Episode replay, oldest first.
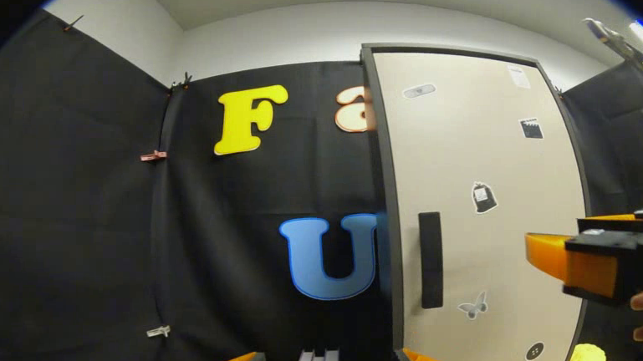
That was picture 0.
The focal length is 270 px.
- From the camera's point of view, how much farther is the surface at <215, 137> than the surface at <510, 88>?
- 55.4 centimeters.
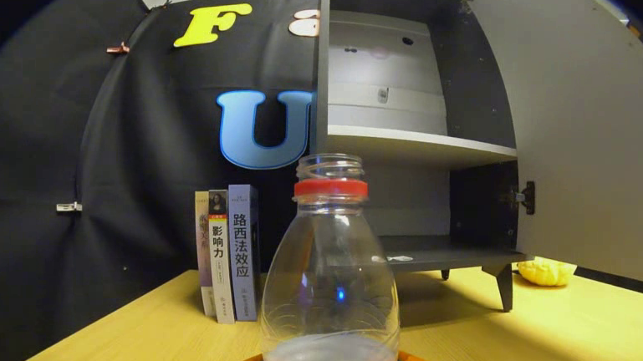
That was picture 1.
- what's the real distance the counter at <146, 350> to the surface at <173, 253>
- 49.7 centimeters.
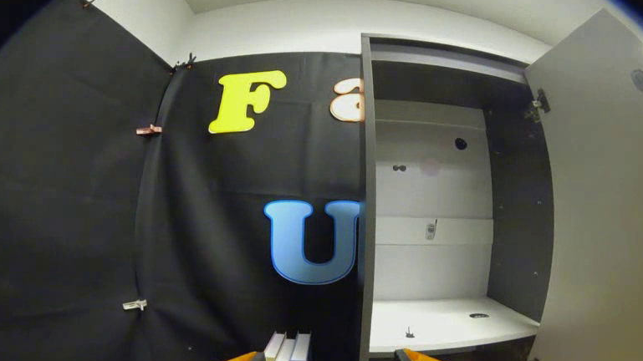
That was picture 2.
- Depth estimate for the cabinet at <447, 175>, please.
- 65.4 centimeters.
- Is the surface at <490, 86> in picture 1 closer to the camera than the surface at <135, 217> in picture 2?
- Yes.
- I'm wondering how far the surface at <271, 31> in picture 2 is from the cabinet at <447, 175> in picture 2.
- 103.6 centimeters.
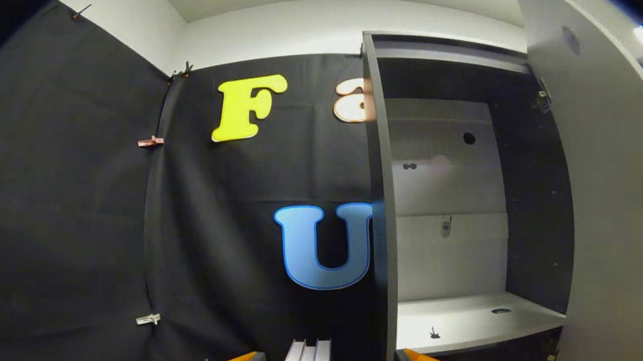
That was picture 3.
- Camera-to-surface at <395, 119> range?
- 68.6 centimeters.
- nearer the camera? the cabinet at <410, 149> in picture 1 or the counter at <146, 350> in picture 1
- The counter.
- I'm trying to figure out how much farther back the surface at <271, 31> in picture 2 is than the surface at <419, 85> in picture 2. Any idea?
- 47.9 centimeters.
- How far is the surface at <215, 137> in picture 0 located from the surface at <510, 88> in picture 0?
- 92.3 centimeters.
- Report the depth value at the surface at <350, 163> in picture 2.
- 86.8 centimeters.
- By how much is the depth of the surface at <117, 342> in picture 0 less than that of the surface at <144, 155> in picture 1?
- 25.2 centimeters.
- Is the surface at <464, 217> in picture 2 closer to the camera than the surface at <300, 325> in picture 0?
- Yes.
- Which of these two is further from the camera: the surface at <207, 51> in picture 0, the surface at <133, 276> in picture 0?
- The surface at <207, 51> in picture 0.
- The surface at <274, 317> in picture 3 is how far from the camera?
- 73.0 centimeters.
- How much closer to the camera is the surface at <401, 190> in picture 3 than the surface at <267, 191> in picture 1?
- 12.8 centimeters.
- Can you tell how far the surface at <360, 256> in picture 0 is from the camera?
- 77.3 centimeters.
